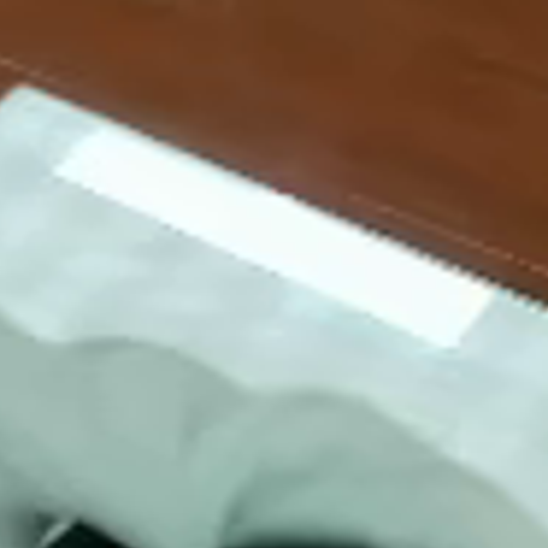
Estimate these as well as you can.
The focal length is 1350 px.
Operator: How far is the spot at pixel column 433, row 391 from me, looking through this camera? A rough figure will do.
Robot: I'd estimate 32 inches.
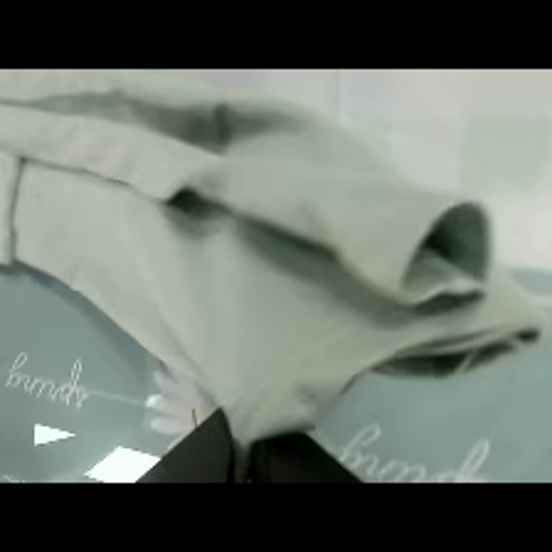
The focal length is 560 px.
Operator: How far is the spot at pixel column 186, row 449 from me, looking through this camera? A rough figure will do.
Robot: I'd estimate 6 inches.
